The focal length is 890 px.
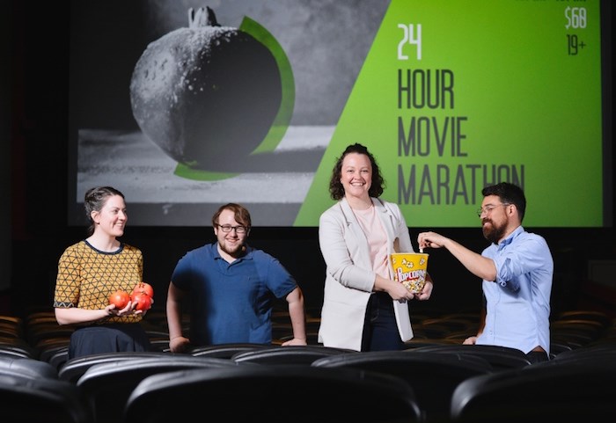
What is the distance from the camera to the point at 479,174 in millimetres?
8133

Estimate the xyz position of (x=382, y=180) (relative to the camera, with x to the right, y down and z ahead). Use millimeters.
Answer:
(357, -148, 4266)

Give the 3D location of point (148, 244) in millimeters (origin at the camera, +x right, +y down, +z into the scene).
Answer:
(-1512, 317, 8406)

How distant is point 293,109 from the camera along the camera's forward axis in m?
8.26

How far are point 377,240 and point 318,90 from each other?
4464mm

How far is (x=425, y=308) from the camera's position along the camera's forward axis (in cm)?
845

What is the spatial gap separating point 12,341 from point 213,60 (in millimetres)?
4380

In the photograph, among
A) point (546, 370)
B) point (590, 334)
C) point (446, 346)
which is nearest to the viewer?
point (546, 370)

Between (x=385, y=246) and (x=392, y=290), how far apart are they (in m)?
0.36

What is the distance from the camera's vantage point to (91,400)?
6.05 ft

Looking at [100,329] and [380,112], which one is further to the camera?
[380,112]

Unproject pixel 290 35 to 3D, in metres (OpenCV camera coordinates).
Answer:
(-0.16, -1.64, 8.27)

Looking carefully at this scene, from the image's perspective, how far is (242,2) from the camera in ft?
26.9

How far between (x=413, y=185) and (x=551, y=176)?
4.19 feet

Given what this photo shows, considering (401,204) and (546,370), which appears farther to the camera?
(401,204)

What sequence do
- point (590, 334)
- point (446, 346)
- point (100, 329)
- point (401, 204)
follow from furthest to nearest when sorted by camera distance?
point (401, 204) > point (590, 334) > point (100, 329) > point (446, 346)

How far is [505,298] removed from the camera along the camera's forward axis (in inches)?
146

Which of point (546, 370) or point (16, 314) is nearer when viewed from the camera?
point (546, 370)

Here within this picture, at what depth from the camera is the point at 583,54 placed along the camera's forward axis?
26.8 feet

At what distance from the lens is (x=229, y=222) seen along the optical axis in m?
3.97

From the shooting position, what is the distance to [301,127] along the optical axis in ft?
27.0

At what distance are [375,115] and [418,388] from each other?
628 cm

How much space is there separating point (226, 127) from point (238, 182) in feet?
1.71
